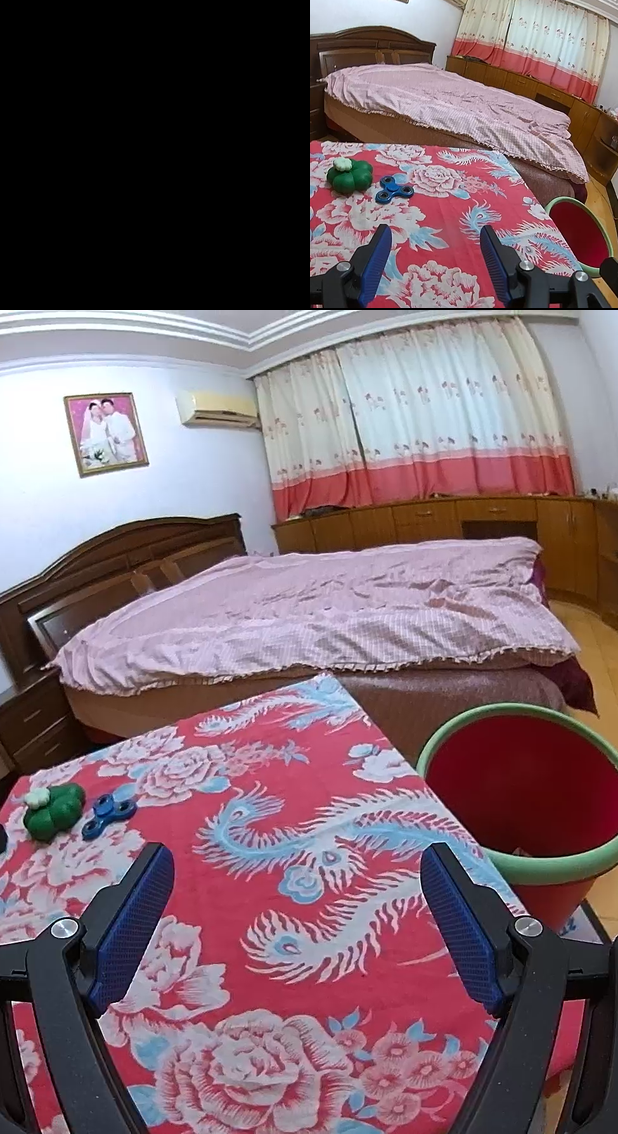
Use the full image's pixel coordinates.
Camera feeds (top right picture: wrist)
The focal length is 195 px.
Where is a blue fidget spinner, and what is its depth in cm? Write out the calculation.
Pixel: (393, 189)
Edges: (382, 188), (410, 197)
Size in pixels = √((410 − 382)² + (197 − 188)²) = 29 px
True size ≈ 5.5 cm
Depth = focal length × true size ÷ size in pixels = 195 × 5.5 ÷ 29 = 37.0 cm
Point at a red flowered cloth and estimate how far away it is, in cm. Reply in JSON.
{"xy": [440, 222], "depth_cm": 31.7}
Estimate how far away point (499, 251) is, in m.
0.090
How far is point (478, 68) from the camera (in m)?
2.841
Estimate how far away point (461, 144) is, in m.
0.868
